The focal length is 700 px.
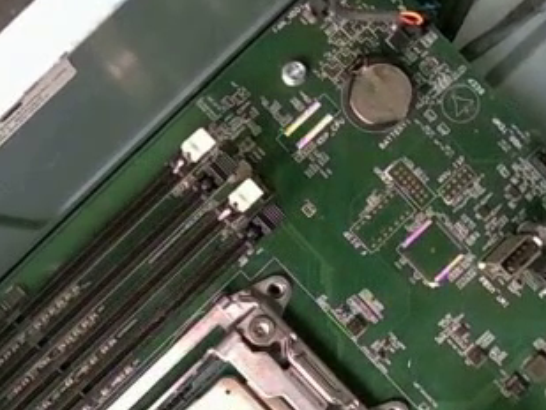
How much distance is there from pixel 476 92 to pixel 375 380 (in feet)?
0.324

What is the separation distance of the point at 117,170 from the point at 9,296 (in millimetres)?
53

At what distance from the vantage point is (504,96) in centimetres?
23.7

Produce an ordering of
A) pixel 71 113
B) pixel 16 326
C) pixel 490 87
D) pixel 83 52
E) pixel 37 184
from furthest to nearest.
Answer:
pixel 490 87, pixel 16 326, pixel 37 184, pixel 71 113, pixel 83 52

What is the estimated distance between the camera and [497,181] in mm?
236

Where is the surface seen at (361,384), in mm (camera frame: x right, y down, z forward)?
(28, 58, 227)

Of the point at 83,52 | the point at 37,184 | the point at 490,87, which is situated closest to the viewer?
the point at 83,52

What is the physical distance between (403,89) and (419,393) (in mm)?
97

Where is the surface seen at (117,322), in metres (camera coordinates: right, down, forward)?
(-0.049, 0.037, 0.217)

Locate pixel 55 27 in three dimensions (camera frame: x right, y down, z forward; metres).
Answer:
(-0.024, -0.019, 0.075)

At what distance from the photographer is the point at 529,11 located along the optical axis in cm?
25.6

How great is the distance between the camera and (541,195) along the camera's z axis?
0.779ft

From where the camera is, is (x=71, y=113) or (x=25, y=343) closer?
(x=71, y=113)

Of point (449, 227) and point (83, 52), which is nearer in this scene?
point (83, 52)

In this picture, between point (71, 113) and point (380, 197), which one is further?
point (380, 197)

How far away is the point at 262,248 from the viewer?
0.739 ft

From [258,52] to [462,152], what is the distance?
0.240ft

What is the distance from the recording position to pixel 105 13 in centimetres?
7.6

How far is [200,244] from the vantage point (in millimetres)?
220

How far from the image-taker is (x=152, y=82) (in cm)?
17.5

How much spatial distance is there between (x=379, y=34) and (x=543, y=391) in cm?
12.8

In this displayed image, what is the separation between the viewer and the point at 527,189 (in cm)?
23.7
